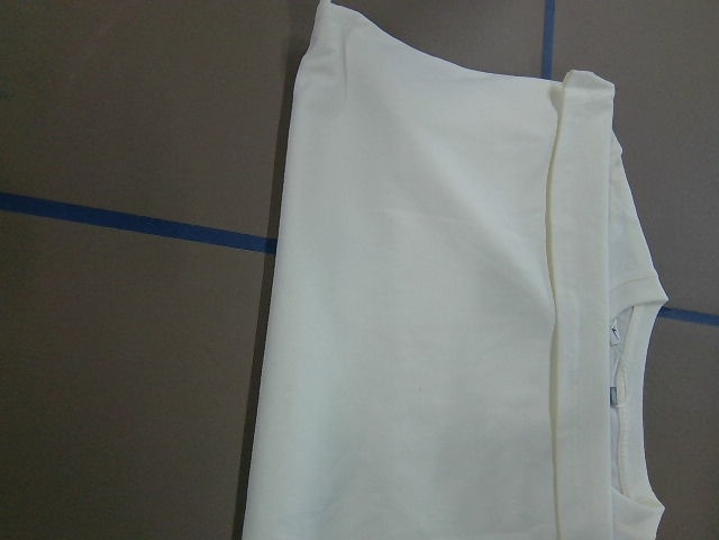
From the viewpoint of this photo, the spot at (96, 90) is 31.2 cm away.
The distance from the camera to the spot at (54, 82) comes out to 30.6 cm.
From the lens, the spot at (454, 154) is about 38.7 cm away.
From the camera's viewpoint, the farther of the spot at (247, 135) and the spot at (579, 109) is the spot at (579, 109).
